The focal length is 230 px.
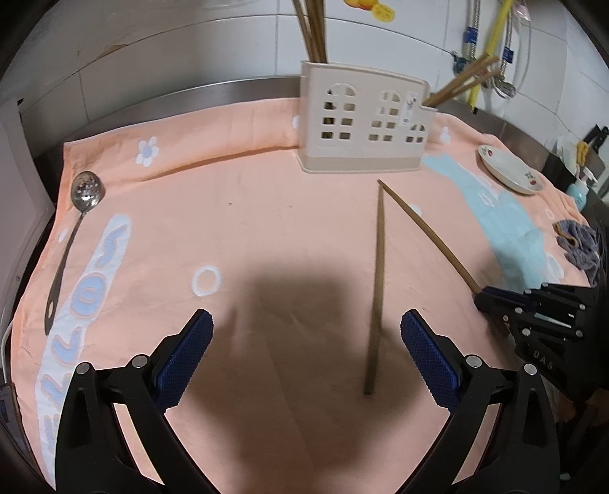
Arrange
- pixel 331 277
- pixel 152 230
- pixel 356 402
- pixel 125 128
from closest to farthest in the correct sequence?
pixel 356 402 → pixel 331 277 → pixel 152 230 → pixel 125 128

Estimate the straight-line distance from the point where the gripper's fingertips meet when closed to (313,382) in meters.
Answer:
0.051

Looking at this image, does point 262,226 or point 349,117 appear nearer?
point 262,226

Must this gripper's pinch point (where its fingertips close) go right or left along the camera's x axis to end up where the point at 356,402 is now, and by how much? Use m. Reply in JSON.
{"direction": "right", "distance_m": 0.031}

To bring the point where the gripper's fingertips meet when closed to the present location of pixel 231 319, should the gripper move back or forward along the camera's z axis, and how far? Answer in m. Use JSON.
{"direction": "forward", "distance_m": 0.025}

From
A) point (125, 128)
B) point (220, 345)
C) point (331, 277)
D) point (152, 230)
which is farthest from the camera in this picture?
point (125, 128)

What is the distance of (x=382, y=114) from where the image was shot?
0.245m

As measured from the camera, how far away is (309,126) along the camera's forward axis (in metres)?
0.251

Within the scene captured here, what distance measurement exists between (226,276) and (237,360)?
7.0cm

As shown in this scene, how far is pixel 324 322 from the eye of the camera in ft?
0.520

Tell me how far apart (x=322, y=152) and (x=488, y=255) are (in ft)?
0.782

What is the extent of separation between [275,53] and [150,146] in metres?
0.232

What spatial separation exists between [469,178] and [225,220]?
405 millimetres

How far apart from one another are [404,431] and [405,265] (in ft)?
0.455

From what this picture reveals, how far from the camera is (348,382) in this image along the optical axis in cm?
12.9

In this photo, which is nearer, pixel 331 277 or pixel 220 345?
pixel 220 345

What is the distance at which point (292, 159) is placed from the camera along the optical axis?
1.046 ft

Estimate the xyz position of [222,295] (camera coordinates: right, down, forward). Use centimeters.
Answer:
(-6.4, 3.8, 16.8)

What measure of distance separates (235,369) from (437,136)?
52.0 cm

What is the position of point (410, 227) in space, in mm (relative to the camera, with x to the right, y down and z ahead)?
(111, -20, 233)

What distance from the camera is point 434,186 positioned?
0.300m

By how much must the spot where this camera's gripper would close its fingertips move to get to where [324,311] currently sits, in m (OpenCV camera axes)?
(0.013, 0.013, 0.033)

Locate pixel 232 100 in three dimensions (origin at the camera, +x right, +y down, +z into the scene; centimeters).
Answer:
(-10.5, -20.7, 27.6)

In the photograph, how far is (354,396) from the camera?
12.3 cm

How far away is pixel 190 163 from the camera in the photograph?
292mm

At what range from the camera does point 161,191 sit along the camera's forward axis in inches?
10.26

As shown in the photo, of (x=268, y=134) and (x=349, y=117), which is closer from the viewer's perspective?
(x=349, y=117)
